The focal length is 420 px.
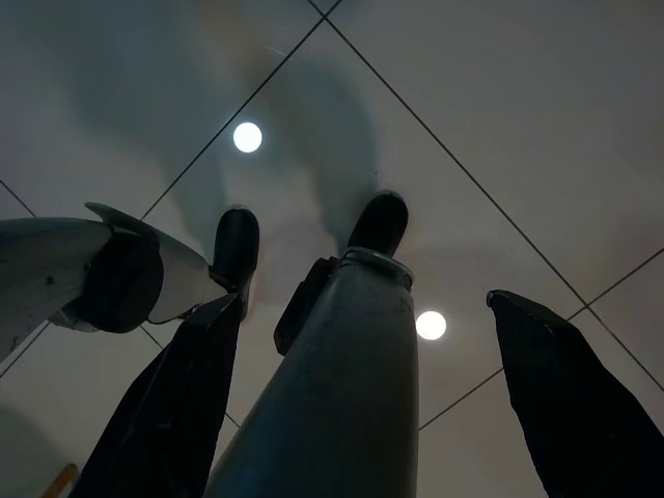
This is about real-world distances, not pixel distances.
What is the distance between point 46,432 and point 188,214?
567 millimetres

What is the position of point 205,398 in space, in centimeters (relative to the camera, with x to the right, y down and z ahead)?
(-2.5, 3.1, 8.3)

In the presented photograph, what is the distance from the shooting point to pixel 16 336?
0.230m

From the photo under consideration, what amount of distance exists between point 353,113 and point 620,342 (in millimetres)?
542

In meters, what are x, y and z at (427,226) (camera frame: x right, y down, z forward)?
(0.151, -0.029, 0.638)

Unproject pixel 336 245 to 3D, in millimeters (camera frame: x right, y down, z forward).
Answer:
(10, 0, 665)

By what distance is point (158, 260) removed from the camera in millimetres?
347

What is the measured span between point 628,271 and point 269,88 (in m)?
0.606

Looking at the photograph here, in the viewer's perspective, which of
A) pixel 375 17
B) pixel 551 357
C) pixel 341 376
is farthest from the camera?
pixel 375 17

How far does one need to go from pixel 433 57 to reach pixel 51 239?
534 millimetres

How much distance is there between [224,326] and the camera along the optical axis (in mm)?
97

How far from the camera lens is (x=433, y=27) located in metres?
0.583

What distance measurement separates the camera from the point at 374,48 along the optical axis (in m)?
0.599

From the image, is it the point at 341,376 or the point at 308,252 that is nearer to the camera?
the point at 341,376

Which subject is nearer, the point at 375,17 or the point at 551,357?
the point at 551,357

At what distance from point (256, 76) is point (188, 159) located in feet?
0.564

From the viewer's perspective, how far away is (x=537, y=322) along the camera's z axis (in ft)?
0.297

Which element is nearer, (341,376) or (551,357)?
(551,357)

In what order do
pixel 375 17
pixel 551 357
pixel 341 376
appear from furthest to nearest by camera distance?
pixel 375 17, pixel 341 376, pixel 551 357

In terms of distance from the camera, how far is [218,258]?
0.665m

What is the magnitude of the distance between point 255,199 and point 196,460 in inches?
23.94

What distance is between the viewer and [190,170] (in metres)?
0.673

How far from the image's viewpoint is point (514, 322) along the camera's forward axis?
10.1 centimetres
